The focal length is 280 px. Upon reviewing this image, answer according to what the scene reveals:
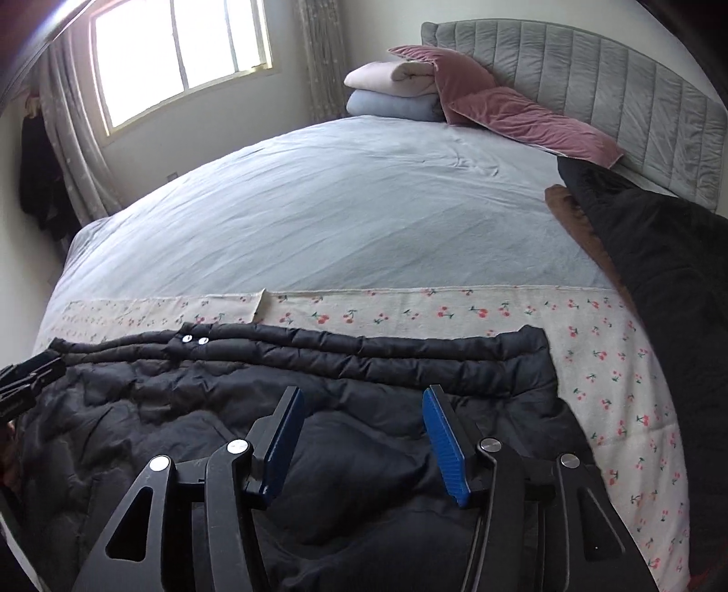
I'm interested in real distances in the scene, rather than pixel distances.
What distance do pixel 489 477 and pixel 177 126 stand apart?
2471 millimetres

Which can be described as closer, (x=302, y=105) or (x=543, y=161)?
(x=543, y=161)

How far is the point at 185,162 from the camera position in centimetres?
161.4

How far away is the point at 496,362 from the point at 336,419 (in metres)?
0.135

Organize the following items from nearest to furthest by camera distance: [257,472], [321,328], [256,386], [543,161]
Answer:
[257,472]
[256,386]
[321,328]
[543,161]

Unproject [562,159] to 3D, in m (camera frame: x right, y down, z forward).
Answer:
(0.361, -0.293, 0.356)

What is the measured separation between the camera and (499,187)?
1.559 ft

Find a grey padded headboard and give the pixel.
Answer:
(614, 82)

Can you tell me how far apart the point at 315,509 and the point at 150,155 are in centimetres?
243.4

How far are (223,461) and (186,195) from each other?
0.916 metres

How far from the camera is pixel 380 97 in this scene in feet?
3.564

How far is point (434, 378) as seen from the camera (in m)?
0.208

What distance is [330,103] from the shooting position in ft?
6.082

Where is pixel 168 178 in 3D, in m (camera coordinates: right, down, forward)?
(-1.545, -1.109, 1.602)

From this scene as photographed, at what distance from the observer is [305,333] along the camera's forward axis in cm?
24.7

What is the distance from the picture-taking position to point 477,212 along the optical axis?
40.2 cm

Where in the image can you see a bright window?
(182,50)

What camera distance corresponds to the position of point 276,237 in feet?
1.328

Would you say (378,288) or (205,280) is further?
(205,280)
